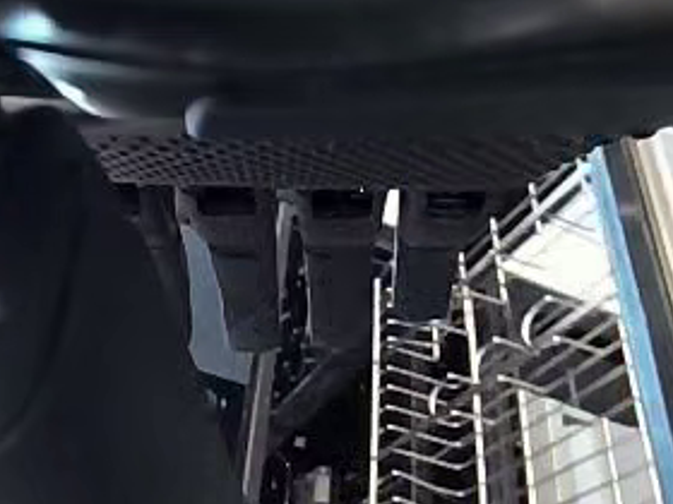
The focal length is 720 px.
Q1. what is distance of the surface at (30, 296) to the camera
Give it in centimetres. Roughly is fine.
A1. approx. 5 centimetres

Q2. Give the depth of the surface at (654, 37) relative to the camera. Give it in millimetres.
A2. approx. 59 millimetres

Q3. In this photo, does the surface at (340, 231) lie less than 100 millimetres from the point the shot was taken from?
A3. no

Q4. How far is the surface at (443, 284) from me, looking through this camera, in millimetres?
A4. approx. 162 millimetres

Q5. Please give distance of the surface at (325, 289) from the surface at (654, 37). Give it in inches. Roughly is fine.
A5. approx. 4 inches

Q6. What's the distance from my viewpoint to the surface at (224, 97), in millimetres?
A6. approx. 58 millimetres

